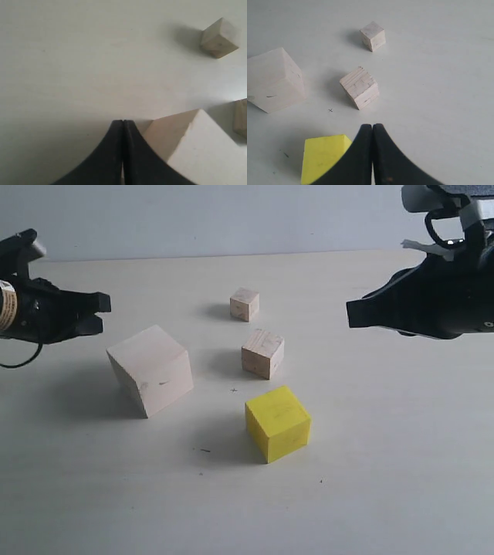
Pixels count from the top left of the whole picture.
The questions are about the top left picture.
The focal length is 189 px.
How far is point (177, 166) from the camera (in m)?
0.133
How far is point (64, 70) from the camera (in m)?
0.213
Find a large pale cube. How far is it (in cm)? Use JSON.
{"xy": [200, 150], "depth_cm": 14.4}
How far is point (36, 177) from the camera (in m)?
0.173
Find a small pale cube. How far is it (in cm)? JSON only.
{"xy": [219, 38], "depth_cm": 27.6}
